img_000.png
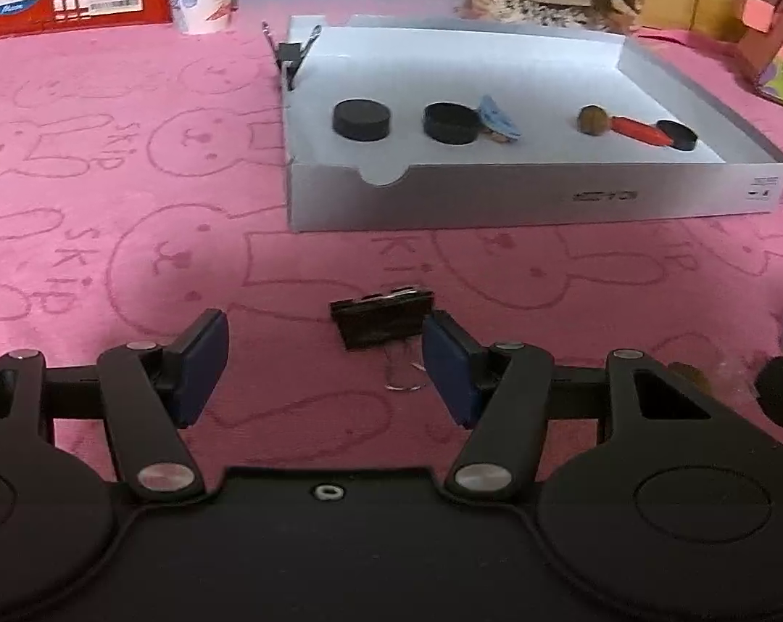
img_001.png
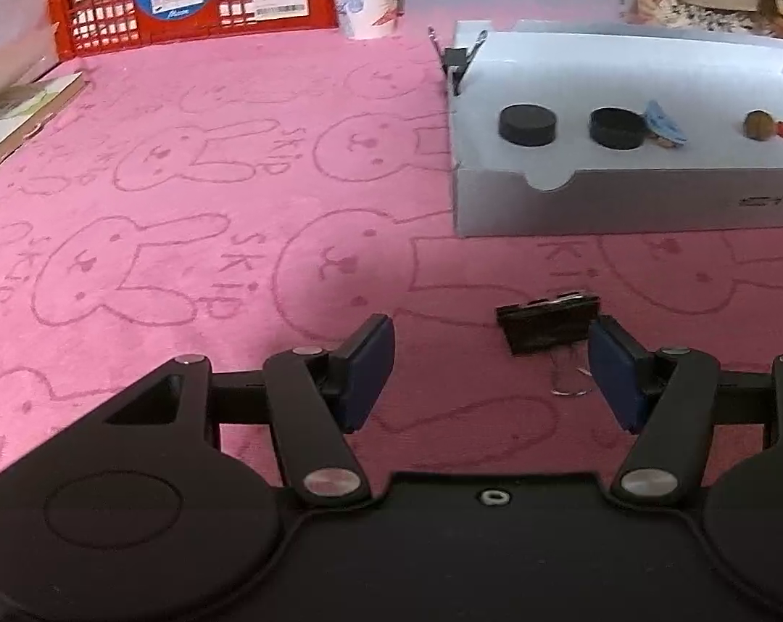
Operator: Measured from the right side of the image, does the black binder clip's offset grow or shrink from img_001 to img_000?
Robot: grow
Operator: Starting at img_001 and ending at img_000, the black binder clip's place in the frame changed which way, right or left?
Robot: left
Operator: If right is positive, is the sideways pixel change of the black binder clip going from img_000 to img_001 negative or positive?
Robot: positive
